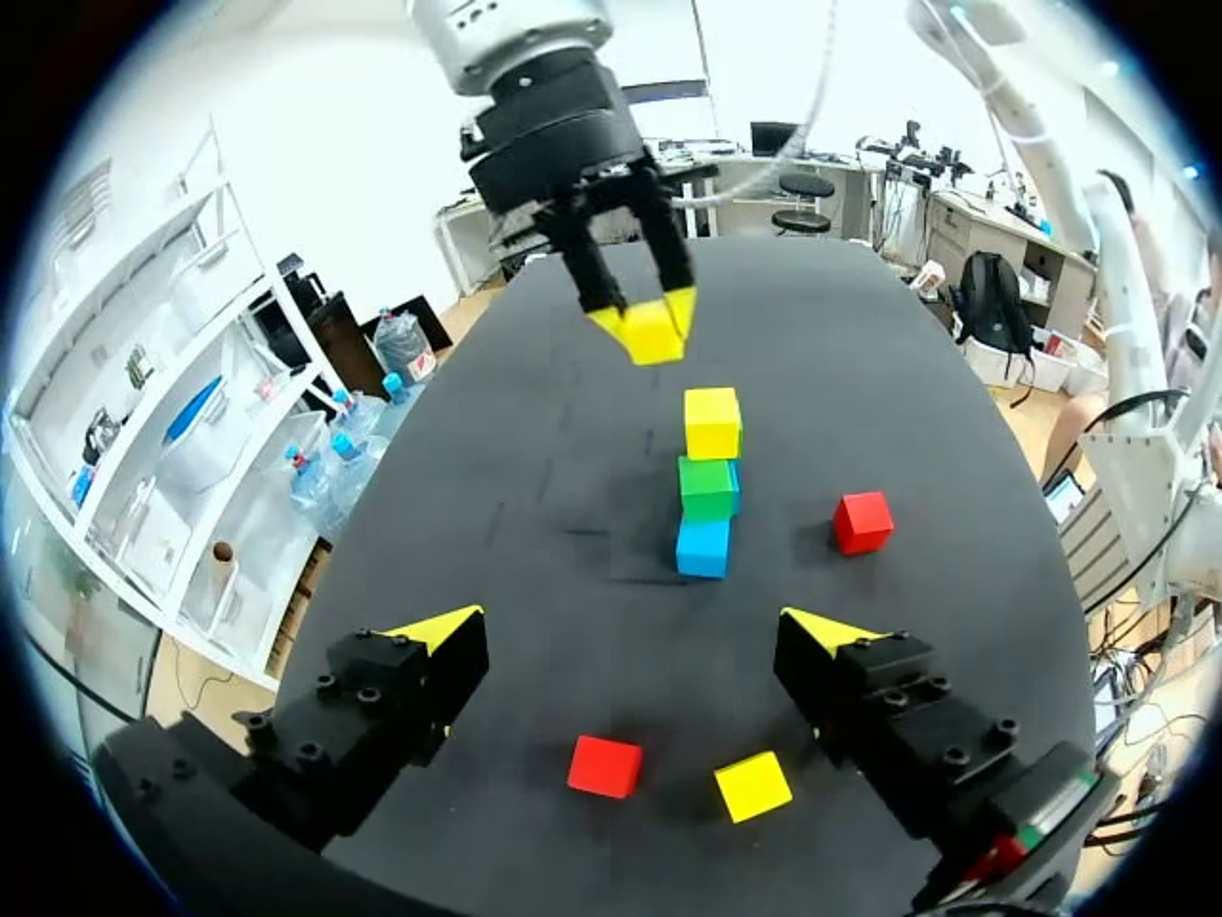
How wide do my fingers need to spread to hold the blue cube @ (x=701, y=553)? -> Somewhere near 3.1 centimetres.
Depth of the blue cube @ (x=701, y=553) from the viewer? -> Looks like 23.2 centimetres.
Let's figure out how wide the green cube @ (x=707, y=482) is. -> Looks like 3.1 centimetres.
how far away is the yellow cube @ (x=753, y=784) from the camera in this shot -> Estimated at 14.1 centimetres.
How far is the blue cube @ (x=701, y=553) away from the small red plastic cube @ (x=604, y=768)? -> About 13.5 centimetres, straight-line.
